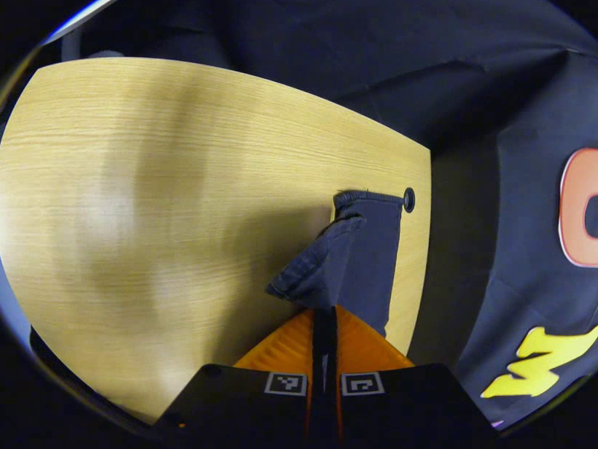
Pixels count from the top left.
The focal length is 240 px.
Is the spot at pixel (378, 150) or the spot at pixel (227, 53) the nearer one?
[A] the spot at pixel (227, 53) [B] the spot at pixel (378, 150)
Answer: B
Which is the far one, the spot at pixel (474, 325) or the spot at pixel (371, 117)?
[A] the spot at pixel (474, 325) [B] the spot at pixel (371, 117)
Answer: B
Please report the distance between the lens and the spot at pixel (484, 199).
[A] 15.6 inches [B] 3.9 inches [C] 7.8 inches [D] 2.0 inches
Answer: A
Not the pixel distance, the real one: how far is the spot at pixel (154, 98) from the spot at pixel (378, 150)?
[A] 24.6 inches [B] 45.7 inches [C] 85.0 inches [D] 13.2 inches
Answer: D
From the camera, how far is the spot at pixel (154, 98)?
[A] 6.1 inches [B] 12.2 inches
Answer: A
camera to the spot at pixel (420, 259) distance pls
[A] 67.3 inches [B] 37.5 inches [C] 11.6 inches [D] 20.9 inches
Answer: D
